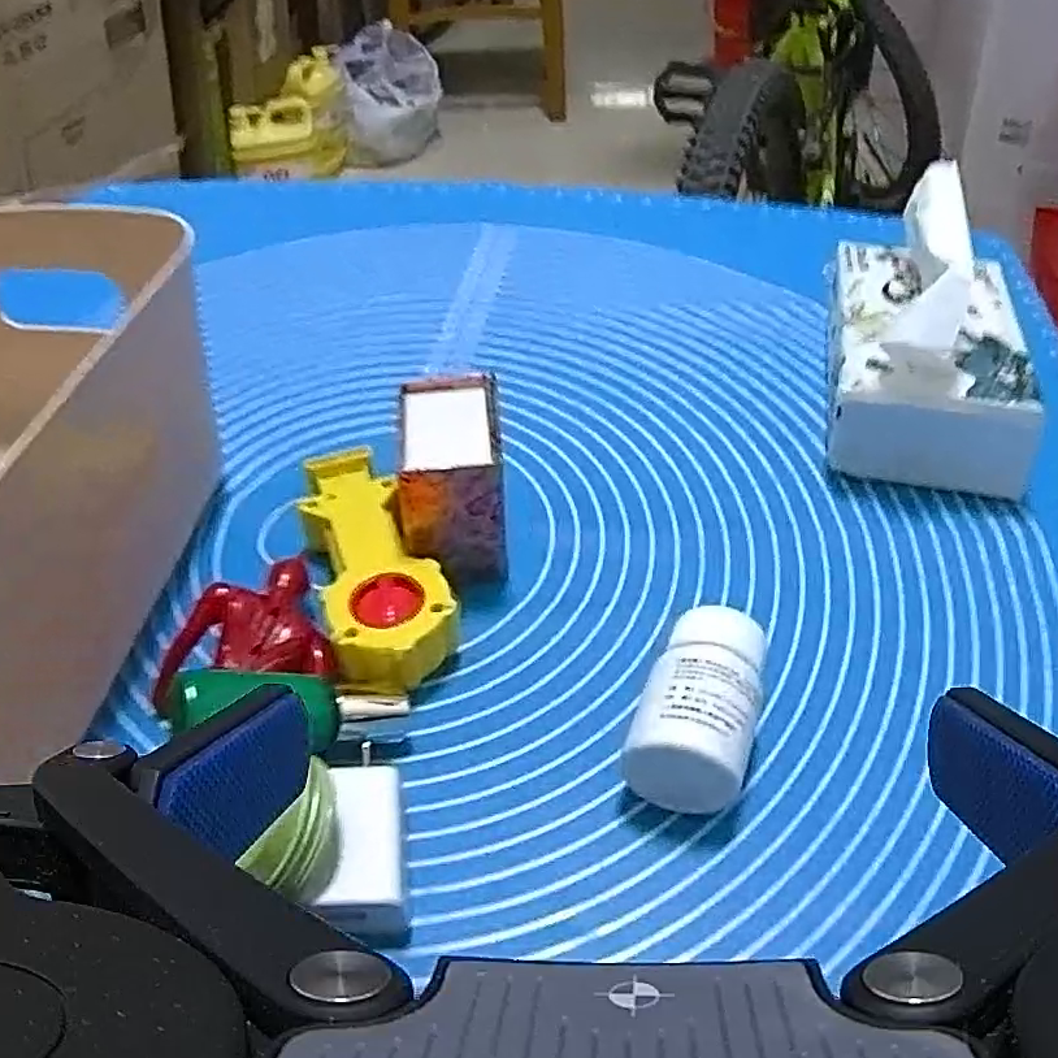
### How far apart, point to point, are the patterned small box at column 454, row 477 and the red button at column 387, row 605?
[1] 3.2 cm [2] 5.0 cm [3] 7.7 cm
2

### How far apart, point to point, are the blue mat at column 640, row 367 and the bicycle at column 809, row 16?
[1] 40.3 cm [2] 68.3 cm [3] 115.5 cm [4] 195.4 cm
2

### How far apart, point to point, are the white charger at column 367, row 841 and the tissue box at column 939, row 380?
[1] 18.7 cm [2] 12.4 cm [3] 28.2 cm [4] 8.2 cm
3

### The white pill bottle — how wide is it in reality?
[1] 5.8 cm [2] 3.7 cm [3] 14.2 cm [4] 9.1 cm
2

